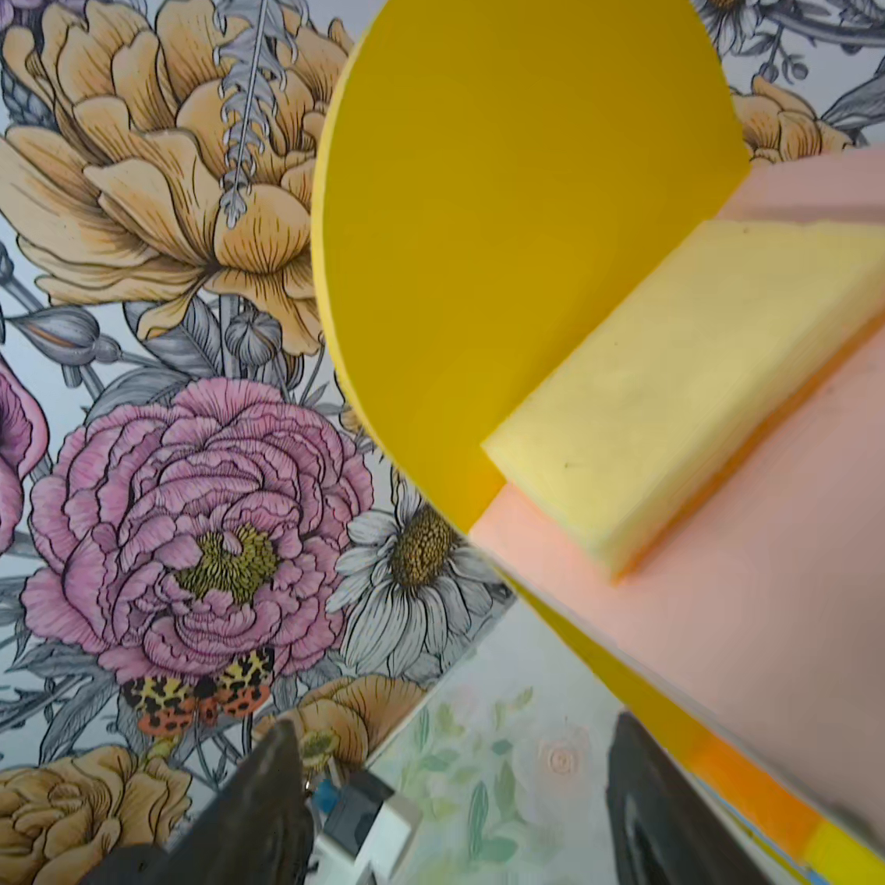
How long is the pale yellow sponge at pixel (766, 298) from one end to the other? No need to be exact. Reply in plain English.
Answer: It's 11 cm long.
